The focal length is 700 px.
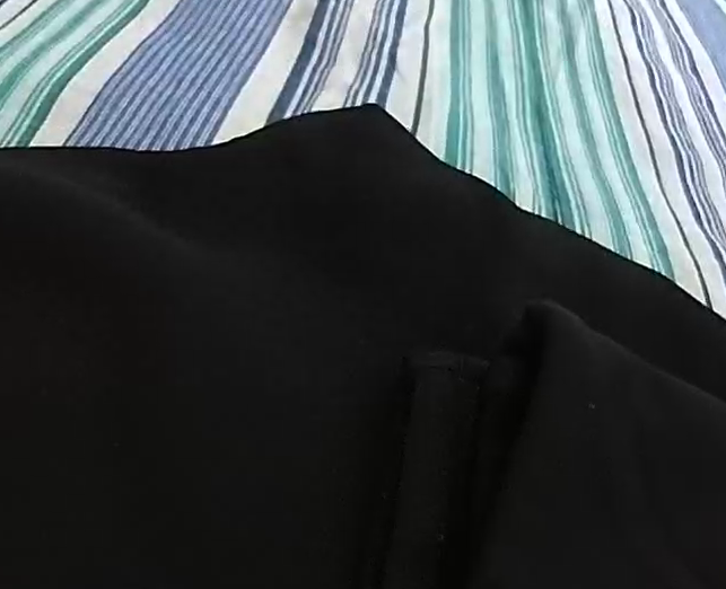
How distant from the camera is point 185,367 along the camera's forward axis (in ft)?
0.456

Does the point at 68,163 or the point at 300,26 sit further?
the point at 300,26

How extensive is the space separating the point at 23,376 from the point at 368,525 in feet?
0.247

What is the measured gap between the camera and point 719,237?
289 mm

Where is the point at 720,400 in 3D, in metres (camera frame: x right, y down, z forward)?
(0.102, 0.026, 0.177)

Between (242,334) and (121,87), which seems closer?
(242,334)

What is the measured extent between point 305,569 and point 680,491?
0.283 ft

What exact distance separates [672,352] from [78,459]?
155mm

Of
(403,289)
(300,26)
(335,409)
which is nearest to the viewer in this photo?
(335,409)

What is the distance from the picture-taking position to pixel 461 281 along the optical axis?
0.176m

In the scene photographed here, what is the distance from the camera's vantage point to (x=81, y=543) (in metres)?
0.111

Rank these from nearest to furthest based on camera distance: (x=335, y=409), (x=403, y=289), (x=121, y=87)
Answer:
1. (x=335, y=409)
2. (x=403, y=289)
3. (x=121, y=87)

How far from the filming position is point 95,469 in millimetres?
121

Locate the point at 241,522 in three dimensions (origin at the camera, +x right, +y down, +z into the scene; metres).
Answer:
(-0.023, 0.042, 0.122)

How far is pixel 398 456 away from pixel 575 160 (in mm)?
202

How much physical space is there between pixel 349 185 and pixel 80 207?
0.237ft

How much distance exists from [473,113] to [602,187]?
0.211ft

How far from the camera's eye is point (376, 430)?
0.468 feet

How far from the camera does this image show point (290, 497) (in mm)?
128

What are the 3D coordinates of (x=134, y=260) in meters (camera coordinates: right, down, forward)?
(-0.051, -0.009, 0.152)

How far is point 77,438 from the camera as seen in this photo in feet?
0.405

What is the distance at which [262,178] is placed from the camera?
19.1 cm

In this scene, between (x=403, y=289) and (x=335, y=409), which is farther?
(x=403, y=289)
